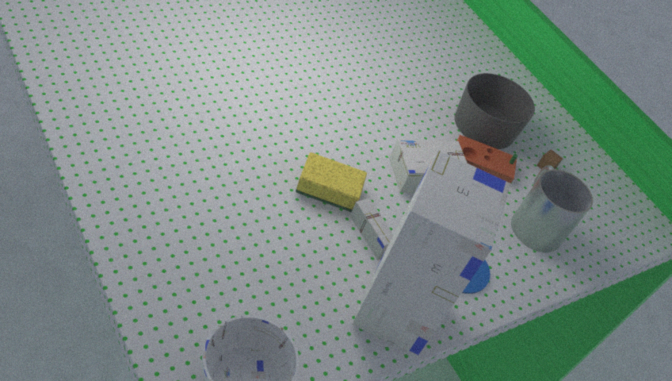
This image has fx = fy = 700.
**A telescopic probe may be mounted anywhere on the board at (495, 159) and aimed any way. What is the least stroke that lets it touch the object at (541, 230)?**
approximately 36 millimeters

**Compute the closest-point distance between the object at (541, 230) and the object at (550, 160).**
approximately 84 millimeters

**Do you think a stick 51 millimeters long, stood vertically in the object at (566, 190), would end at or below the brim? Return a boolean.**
true

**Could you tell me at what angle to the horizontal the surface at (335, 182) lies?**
approximately 0°

